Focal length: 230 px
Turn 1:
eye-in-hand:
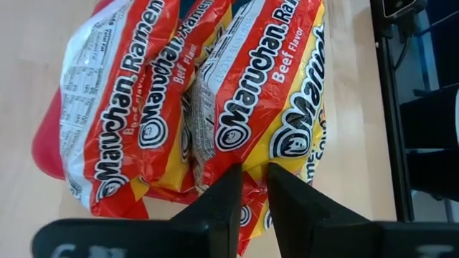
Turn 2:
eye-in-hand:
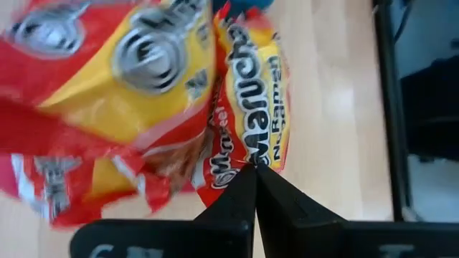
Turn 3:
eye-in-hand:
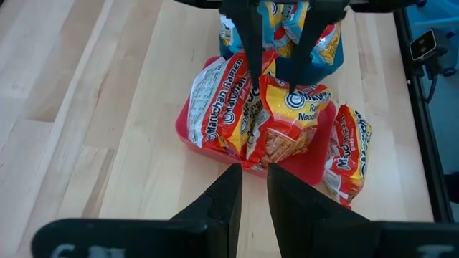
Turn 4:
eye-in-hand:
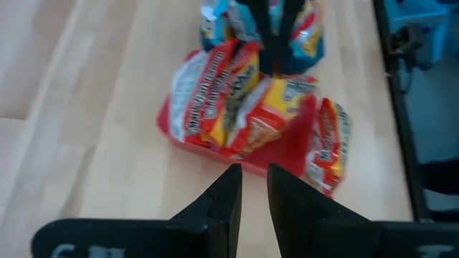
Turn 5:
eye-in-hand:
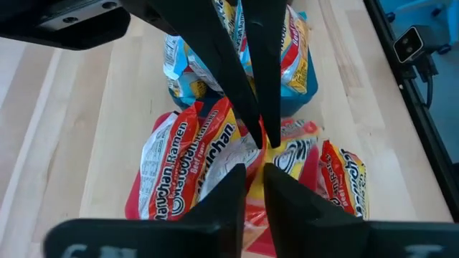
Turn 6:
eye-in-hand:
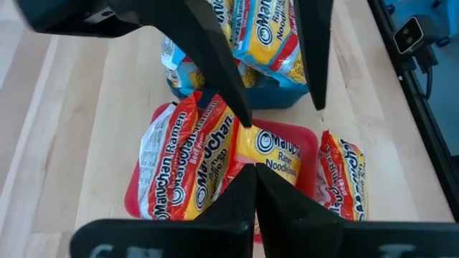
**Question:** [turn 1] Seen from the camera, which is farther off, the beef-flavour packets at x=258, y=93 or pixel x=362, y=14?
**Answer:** pixel x=362, y=14

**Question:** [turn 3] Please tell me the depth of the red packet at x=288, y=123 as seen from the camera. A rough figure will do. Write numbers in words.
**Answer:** nine inches

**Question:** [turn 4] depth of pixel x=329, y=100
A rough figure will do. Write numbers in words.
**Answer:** twelve inches

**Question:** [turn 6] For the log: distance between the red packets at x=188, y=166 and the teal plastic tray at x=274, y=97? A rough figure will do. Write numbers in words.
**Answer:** six inches

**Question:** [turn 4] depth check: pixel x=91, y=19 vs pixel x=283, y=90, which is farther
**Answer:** pixel x=91, y=19

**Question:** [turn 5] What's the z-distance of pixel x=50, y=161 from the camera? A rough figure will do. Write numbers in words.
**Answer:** twelve inches

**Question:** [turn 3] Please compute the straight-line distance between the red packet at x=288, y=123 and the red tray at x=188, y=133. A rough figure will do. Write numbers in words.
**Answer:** four inches

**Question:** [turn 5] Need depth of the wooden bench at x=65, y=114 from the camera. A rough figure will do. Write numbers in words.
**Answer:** thirteen inches

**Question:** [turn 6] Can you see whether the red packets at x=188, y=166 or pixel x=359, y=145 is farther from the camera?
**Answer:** pixel x=359, y=145

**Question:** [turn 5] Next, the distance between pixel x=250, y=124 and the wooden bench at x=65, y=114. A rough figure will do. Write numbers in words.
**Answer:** thirteen inches

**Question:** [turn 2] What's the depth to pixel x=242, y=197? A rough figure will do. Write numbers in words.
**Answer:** three inches

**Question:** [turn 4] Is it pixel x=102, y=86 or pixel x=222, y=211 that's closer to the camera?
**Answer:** pixel x=222, y=211

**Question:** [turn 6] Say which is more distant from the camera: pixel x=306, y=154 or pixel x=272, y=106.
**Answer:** pixel x=272, y=106

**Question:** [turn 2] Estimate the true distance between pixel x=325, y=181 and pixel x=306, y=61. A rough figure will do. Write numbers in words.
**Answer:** six inches

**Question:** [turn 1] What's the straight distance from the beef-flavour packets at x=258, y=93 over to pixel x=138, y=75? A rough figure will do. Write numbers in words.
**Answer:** two inches

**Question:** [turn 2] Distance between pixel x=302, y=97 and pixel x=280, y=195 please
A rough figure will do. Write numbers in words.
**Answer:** nine inches

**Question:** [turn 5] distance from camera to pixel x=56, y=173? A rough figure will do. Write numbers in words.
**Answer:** twelve inches

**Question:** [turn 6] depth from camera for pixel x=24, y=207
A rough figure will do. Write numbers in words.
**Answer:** eleven inches

